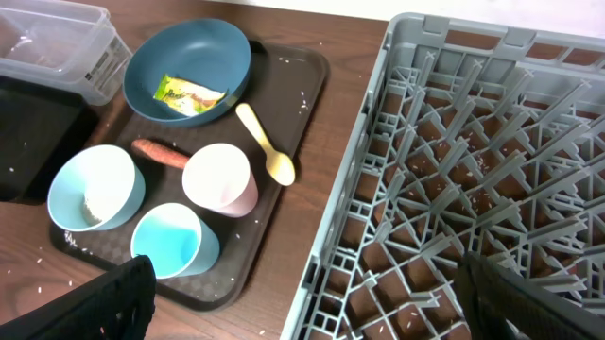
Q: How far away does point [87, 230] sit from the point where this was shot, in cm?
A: roughly 38.9 centimetres
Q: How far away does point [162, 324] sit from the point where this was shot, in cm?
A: roughly 36.4 centimetres
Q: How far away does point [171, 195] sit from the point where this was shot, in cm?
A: roughly 43.0 centimetres
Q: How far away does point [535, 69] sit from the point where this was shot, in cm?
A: roughly 38.0 centimetres
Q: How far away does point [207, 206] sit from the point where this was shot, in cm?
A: roughly 33.0 centimetres
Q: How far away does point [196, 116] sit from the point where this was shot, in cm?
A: roughly 41.8 centimetres
